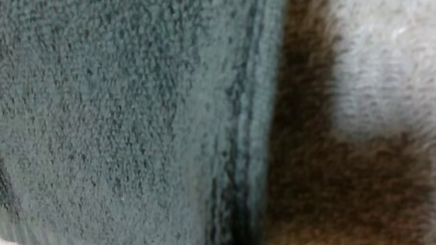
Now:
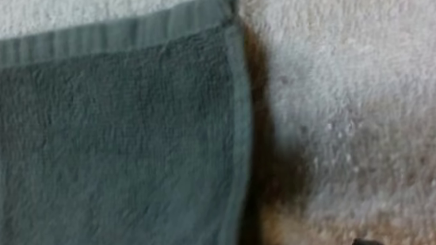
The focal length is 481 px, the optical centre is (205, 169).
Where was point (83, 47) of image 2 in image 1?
out of view
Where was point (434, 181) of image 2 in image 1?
out of view
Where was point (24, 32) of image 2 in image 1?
out of view
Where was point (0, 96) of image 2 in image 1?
out of view
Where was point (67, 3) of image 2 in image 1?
out of view
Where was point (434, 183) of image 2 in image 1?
out of view
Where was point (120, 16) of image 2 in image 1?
out of view
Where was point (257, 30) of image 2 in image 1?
out of view
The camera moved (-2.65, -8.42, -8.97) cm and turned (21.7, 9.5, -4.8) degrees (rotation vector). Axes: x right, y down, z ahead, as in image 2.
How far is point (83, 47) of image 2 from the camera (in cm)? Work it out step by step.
In image 1: out of view, so can't triangulate
Estimated depth ≈ 22.6 cm
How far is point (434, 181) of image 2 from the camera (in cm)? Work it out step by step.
In image 1: out of view, so can't triangulate
Estimated depth ≈ 15.7 cm
